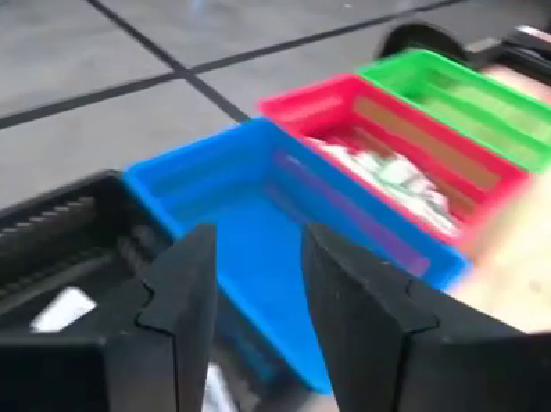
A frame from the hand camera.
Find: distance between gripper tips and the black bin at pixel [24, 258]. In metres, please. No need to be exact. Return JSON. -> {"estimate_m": 0.18}
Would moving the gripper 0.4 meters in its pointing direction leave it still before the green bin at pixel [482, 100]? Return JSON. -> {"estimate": false}
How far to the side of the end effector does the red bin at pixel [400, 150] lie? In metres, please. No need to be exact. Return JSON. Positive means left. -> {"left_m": -0.13}
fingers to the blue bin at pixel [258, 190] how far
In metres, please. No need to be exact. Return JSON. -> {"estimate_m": 0.21}
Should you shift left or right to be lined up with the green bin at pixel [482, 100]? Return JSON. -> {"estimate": "right"}
